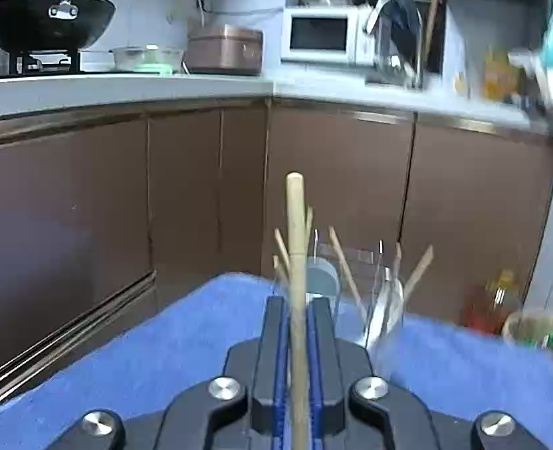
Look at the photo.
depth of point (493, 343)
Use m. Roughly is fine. 0.54 meters.
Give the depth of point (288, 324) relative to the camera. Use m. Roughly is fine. 0.13 meters.
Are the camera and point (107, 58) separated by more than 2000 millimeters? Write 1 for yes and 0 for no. 0
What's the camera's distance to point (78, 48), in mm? 764 millimeters.
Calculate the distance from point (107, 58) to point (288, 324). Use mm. 1367 millimeters.
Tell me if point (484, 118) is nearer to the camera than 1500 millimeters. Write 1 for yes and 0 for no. 1
